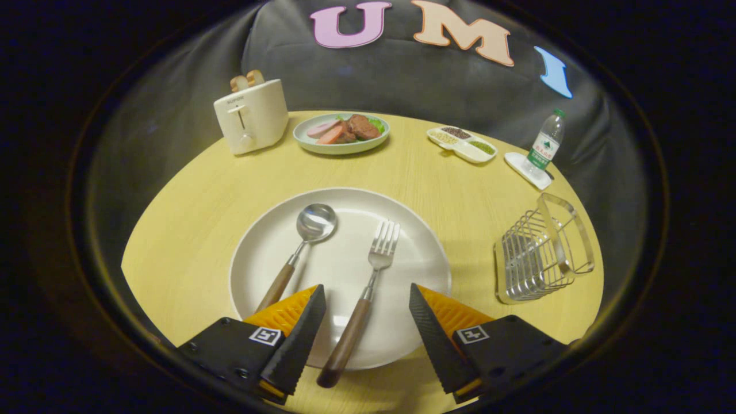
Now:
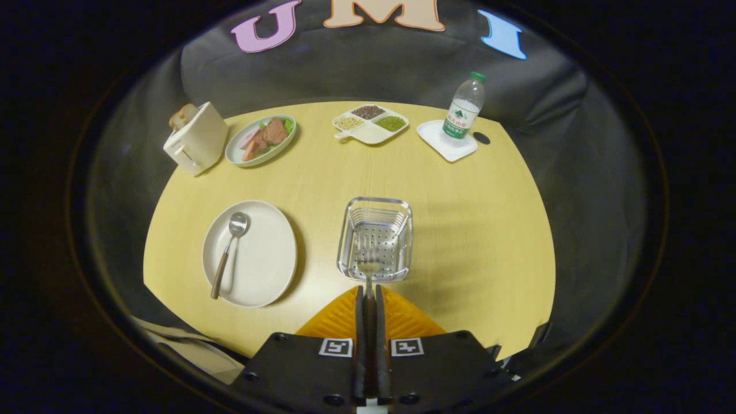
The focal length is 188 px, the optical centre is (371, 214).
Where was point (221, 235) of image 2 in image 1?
[280, 234]
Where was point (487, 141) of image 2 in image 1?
[552, 177]
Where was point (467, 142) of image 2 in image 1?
[544, 175]
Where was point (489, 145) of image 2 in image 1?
[554, 180]
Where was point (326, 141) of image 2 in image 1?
[425, 150]
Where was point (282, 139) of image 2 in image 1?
[375, 134]
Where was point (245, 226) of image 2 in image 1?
[330, 227]
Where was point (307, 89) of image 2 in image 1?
[383, 100]
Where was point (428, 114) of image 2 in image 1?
[504, 146]
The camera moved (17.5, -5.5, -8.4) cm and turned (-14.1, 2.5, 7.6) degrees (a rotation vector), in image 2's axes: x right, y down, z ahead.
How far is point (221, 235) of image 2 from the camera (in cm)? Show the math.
Same point in image 1: (280, 234)
Lens distortion: too large to triangulate
Estimated depth ≈ 28.0 cm
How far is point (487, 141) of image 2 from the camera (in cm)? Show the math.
Same point in image 1: (552, 177)
Lens distortion: too large to triangulate
Estimated depth ≈ 40.5 cm
